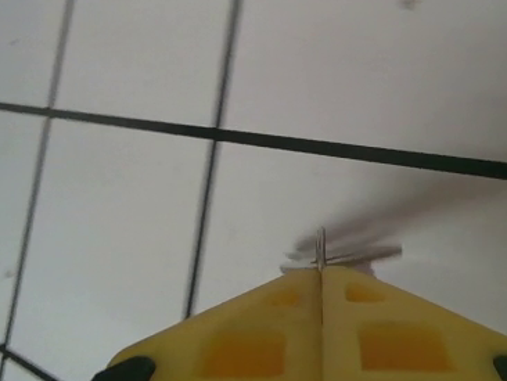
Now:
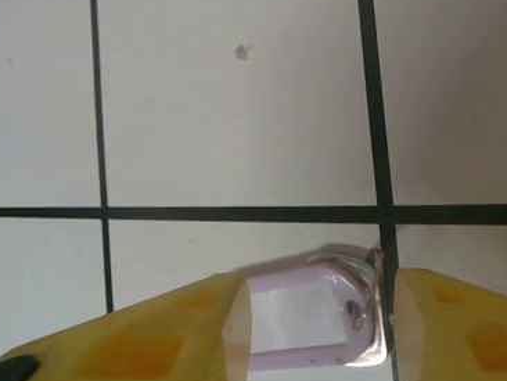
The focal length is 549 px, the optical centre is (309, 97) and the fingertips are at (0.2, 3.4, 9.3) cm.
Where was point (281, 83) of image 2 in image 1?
[448, 39]
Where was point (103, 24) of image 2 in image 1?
out of view
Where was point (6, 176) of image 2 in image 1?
[108, 85]
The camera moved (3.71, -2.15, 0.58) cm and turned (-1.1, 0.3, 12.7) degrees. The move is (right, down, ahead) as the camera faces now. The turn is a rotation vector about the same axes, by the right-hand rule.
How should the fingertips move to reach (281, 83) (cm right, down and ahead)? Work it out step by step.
Same point in image 1: (448, 39)
Lens distortion: small
Corrected for the turn = (448, 39) rotated by (1.1, -0.3, -12.7) degrees = (428, 0)
Disparity in x = 428 - 281 = 147 px
Pixels from centre = 428 - 309 = 119 px
Depth = (focal length * move right - pixels from centre * move ahead) / disparity = (549 * 3.71 - 119 * 0.58) / 147 = (2036.79 - 69.02) / 147 = 1967.77 / 147 = 13.4 cm
Right of the camera = (x - centre x) * depth / focal length = (281 - 309) * 13.4 / 549 = -0.7 cm
Down from the camera = (y - centre y) * depth / focal length = (83 - 97) * 13.4 / 549 = -0.3 cm
Offset = (right, down, depth) - fingertips = (-0.7, -0.3, 13.4) - (0.2, 3.4, 9.3) = (-0.9, -3.7, 4.1) cm
Is that point where the fingertips would close? no
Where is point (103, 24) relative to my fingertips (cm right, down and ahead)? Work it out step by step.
Same point in image 1: out of view, so can't triangulate
Depth by eye ~ 17.6 cm
Right of the camera = (x - centre x) * depth / focal length = (103 - 309) * 17.6 / 549 = -6.6 cm
Down from the camera = (y - centre y) * depth / focal length = (24 - 97) * 17.6 / 549 = -2.3 cm
Offset = (right, down, depth) - fingertips = (-6.6, -2.3, 17.6) - (0.2, 3.4, 9.3) = (-6.8, -5.7, 8.3) cm
Is that point where the fingertips would close? no
